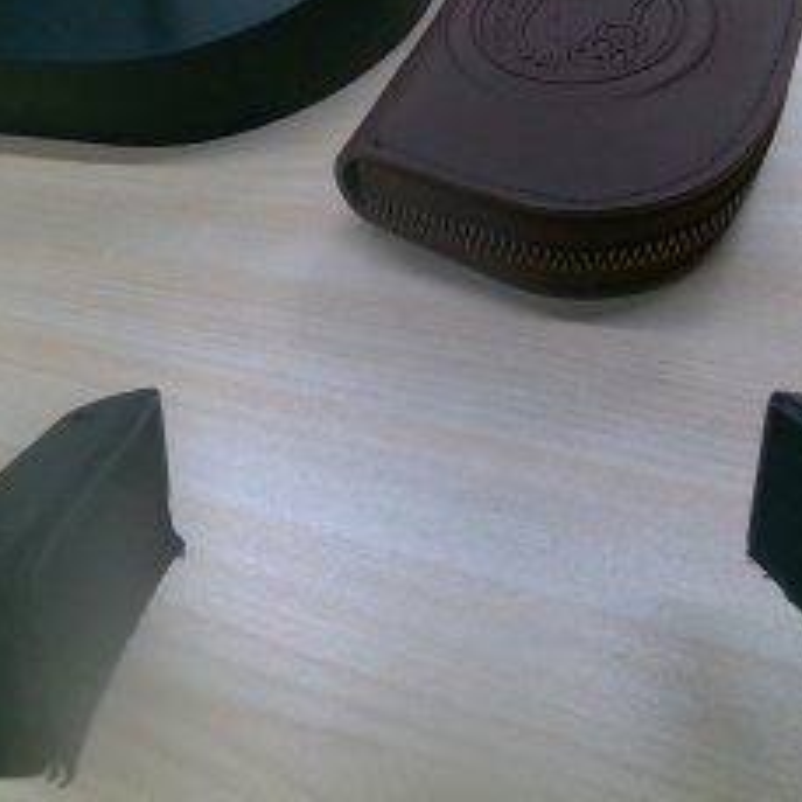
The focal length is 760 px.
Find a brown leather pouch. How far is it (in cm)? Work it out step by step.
Pixel: (555, 148)
Edges: (358, 127), (772, 127)
Span in the image = 772 - 358 = 414 px
Actual span: about 8.6 cm
Distance from the camera = focal length * actual span / span in the image = 760 * 8.6 / 414 = 15.8 cm
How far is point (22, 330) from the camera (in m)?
0.194
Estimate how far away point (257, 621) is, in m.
0.145
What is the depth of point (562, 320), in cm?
16.6
